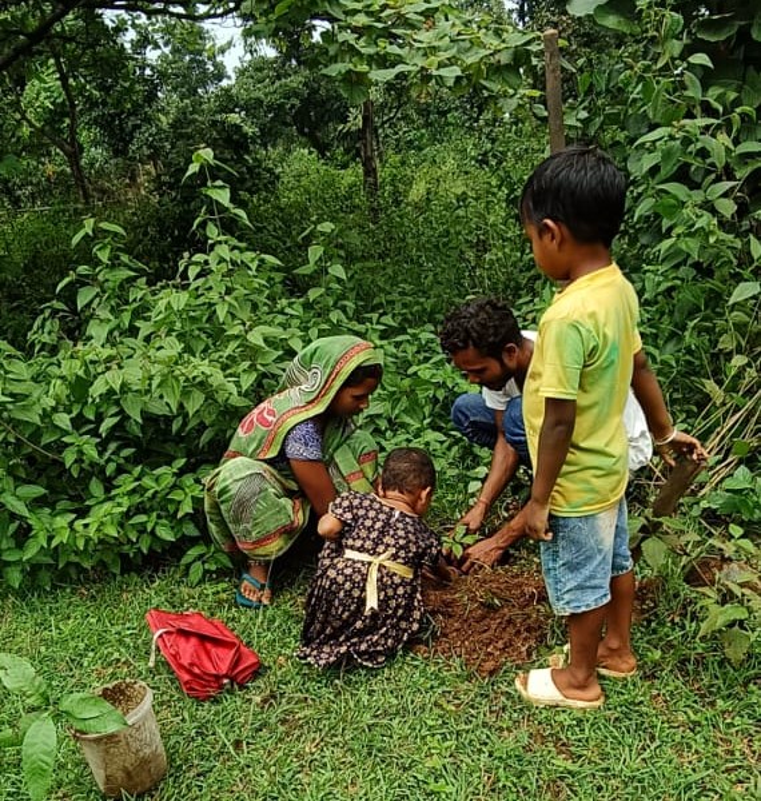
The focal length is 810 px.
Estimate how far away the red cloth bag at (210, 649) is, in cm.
231.6
